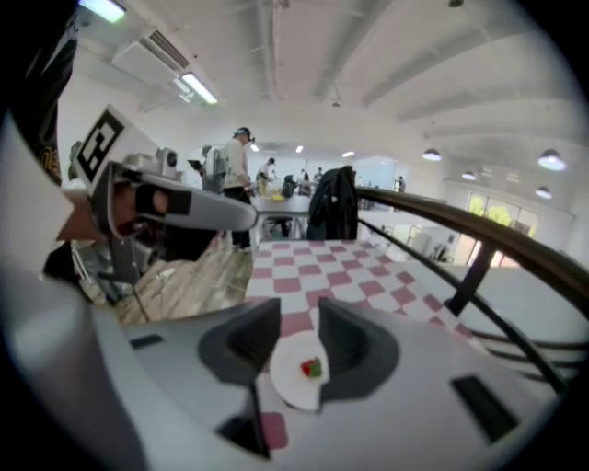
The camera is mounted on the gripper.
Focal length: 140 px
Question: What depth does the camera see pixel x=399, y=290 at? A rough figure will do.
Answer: 37 centimeters.

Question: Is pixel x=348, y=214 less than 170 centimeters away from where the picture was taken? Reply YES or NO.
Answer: YES.

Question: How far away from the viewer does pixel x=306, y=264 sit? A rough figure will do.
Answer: 51 centimeters.

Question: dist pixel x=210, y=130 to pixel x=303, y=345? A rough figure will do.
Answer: 529 centimeters.

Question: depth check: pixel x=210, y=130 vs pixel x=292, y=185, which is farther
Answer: Pixel x=210, y=130.

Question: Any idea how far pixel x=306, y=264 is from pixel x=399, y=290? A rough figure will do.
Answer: 34 centimeters.

